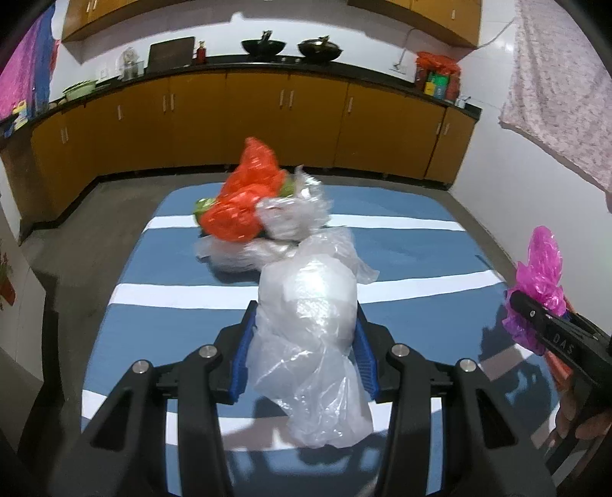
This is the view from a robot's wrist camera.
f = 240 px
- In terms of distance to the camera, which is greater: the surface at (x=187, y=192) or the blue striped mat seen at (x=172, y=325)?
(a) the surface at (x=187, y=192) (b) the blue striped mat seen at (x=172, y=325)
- a
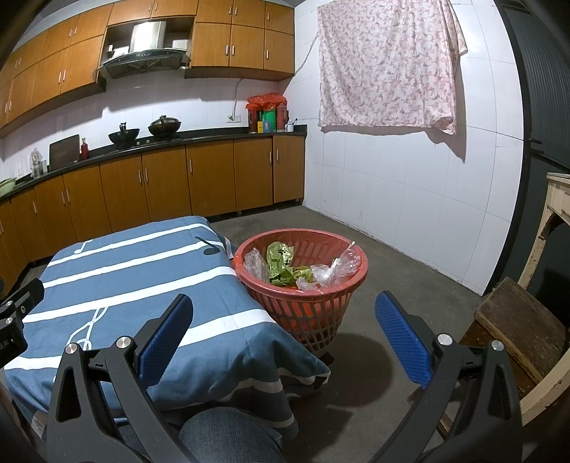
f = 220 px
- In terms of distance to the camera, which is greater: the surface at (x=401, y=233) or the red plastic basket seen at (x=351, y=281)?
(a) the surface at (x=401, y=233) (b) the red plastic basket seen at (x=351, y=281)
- a
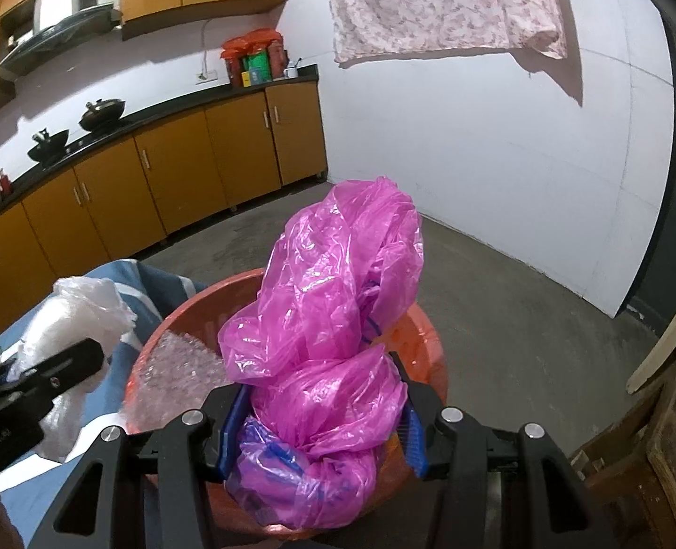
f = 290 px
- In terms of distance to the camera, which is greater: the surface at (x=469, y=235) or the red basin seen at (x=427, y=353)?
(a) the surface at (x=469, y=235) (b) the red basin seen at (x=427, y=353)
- a
